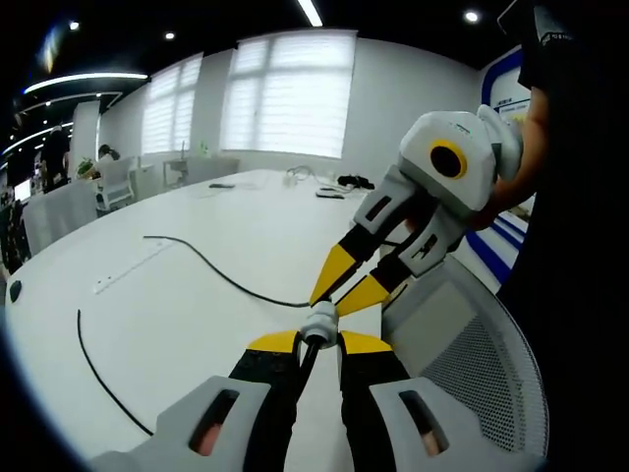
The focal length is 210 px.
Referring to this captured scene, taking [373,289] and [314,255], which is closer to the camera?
[373,289]

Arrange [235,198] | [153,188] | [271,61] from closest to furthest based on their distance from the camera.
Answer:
[235,198]
[271,61]
[153,188]

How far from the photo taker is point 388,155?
6.940ft

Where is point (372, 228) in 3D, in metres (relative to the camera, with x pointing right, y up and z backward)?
(0.042, 0.007, -0.156)

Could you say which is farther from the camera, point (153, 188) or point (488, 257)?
point (153, 188)

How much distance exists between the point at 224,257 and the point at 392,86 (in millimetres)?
2448

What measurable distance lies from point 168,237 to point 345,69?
2547 millimetres

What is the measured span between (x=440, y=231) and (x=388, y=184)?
5.8 cm

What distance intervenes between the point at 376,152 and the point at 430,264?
90.78 inches

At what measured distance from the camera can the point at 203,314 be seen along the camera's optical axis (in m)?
0.311

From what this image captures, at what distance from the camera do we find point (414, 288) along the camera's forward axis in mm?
329

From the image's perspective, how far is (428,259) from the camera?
0.451 feet

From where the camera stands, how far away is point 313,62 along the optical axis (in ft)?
6.284

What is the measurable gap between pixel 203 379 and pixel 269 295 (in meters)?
0.213

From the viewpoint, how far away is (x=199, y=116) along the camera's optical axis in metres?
2.525

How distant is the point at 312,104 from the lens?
2.148 metres

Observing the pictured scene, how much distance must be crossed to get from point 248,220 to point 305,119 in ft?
6.721

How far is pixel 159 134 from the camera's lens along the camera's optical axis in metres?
2.814

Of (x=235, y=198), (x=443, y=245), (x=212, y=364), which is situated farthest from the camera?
(x=235, y=198)

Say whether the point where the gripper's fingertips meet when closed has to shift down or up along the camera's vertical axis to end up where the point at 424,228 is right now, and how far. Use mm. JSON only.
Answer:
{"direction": "up", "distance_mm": 66}

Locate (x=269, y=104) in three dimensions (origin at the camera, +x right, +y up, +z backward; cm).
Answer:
(-62.6, 173.4, -225.9)

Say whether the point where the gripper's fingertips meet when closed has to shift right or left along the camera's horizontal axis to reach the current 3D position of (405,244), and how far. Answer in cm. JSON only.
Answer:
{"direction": "right", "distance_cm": 6.4}

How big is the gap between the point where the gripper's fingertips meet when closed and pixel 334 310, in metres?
0.024

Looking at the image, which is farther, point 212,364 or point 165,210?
point 165,210

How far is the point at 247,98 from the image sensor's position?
89.88 inches

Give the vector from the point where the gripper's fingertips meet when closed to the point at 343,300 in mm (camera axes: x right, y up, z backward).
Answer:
(15, 14, -27)

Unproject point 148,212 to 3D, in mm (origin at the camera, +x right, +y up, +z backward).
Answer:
(-745, 111, -690)
